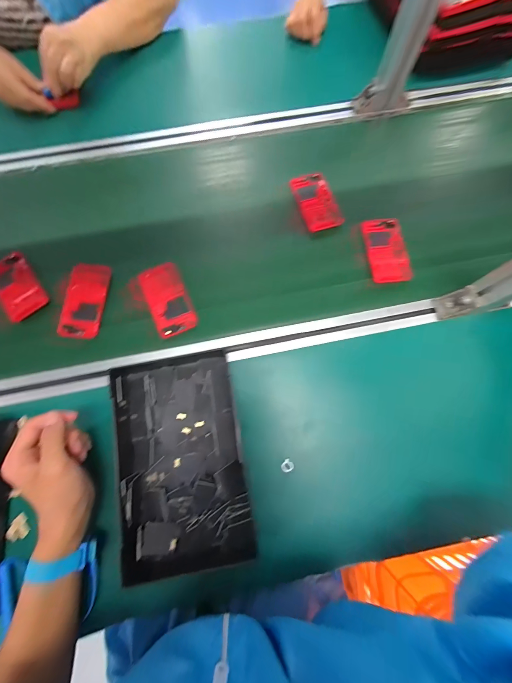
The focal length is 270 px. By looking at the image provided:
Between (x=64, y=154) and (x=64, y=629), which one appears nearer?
(x=64, y=629)

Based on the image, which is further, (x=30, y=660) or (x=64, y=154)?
(x=64, y=154)

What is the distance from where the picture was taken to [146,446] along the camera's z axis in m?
0.371

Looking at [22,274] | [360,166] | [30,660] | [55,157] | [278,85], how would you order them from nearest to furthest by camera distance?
[30,660], [22,274], [55,157], [360,166], [278,85]

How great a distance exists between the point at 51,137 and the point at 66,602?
2.816 ft

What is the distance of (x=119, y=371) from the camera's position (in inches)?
14.37

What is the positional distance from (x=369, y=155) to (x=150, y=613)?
948 mm

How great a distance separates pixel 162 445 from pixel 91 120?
2.571 feet

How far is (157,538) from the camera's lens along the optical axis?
32.8 cm

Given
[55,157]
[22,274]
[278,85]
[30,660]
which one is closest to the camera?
[30,660]

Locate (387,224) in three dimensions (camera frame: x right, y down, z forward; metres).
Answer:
(0.230, -0.205, 0.471)

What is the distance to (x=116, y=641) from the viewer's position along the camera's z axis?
15.97 inches

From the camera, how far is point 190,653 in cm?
25.2

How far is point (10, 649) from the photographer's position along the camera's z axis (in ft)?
0.918

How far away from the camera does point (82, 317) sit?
43.0 cm

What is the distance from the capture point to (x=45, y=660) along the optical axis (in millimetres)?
296

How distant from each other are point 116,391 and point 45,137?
0.640 meters

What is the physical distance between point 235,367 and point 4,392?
14.09 inches

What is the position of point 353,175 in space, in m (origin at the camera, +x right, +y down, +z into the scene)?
(0.245, -0.415, 0.672)

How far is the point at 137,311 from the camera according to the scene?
0.473 metres

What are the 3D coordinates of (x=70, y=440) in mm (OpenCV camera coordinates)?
(-224, 119, 325)

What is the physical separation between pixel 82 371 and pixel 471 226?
0.802 meters

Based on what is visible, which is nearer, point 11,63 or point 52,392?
point 52,392
